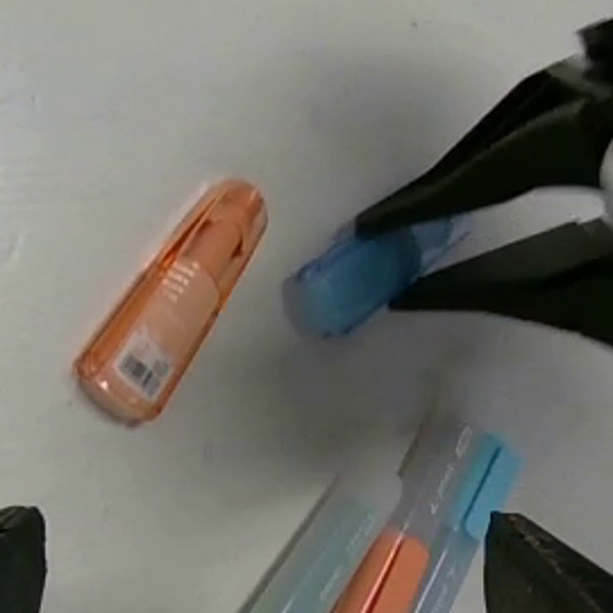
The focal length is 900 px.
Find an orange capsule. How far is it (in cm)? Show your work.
Position in the image: (175, 300)
Endpoints: (139, 274), (214, 321)
Span in the image = √((214 − 139)² + (321 − 274)²) = 89 px
Physical span ≈ 2.6 cm
Distance from the camera = focal length × physical span ÷ span in the image = 900 × 2.6 ÷ 89 = 26.3 cm
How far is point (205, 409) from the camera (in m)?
0.281
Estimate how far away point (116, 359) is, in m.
0.249
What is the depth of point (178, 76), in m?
0.275
